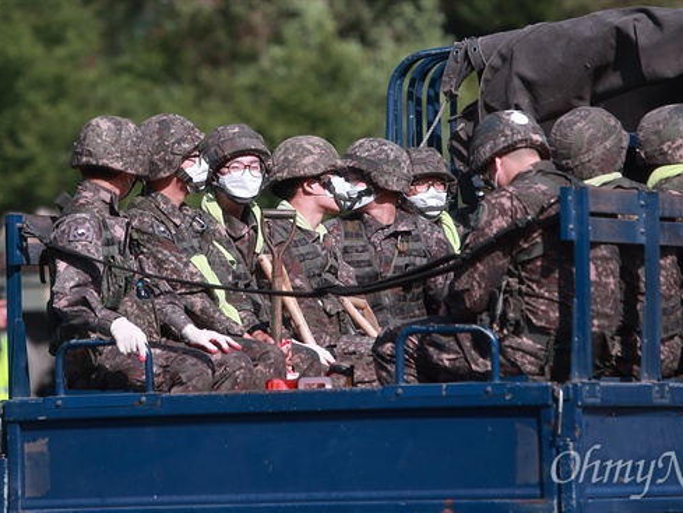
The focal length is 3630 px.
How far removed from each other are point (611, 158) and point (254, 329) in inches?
110

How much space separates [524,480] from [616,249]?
54.0 inches

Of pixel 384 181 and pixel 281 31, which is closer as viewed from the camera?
pixel 384 181

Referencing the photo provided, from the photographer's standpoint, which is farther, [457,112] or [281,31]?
[281,31]

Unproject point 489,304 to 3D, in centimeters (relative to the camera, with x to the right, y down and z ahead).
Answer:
(60, 19, 1475)

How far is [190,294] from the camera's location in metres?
17.3

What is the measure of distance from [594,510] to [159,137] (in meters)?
4.86

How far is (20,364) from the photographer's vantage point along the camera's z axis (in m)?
15.9

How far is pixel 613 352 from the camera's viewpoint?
14.6 metres

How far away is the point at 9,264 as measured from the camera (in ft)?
52.9

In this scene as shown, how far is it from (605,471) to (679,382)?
1.05 m

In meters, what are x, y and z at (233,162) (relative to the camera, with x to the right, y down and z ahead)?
(-0.54, -0.47, 18.35)

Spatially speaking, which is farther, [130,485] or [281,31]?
[281,31]

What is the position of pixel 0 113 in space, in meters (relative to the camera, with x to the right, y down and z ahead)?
(-6.52, -2.72, 69.49)

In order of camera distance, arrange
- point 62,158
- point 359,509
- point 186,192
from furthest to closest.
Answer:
point 62,158
point 186,192
point 359,509

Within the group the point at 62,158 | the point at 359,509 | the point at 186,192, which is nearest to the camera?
the point at 359,509

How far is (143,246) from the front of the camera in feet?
56.8

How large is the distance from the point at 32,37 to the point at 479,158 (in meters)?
55.1

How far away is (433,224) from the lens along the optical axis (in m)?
20.5

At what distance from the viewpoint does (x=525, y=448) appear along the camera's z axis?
13667mm

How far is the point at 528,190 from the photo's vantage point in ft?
48.2

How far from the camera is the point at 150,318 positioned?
16632mm

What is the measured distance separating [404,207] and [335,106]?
42007 millimetres
